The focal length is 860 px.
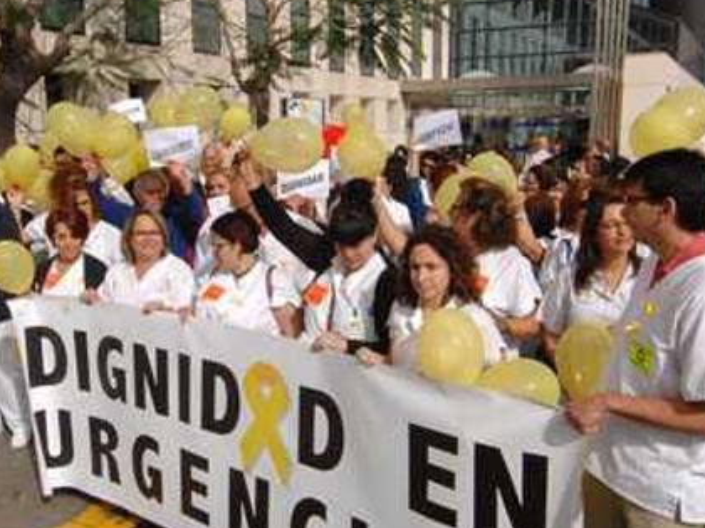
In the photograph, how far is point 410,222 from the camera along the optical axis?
20.6ft

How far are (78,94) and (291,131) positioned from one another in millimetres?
13836

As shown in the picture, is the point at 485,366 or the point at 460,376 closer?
the point at 460,376

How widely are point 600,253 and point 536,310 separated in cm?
42

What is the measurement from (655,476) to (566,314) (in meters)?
1.42

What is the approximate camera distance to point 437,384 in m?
2.74

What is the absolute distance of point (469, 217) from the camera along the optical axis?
401 centimetres

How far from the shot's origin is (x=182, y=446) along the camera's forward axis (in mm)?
3743

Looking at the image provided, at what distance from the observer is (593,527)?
2.65 m

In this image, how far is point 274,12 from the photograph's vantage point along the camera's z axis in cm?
1224

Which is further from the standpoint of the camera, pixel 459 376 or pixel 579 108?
pixel 579 108

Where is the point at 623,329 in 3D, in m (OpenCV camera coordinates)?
(0.79, 0.19, 2.49)

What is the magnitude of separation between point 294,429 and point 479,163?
2.73 metres

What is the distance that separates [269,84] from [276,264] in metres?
11.1

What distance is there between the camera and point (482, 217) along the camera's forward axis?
13.1 feet

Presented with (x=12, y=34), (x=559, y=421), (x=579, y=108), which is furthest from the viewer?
(x=579, y=108)

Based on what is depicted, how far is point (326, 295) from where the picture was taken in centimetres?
385

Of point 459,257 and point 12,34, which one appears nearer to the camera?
point 459,257

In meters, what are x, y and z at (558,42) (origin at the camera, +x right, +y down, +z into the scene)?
(8.93, -9.57, 37.86)

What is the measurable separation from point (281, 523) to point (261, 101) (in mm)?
13725

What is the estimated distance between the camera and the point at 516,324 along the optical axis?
378cm

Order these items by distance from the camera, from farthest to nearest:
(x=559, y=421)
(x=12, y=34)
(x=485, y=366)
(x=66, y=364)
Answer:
(x=12, y=34) > (x=66, y=364) > (x=485, y=366) > (x=559, y=421)

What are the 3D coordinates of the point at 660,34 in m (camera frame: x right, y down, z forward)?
(13.17, -9.78, 37.30)
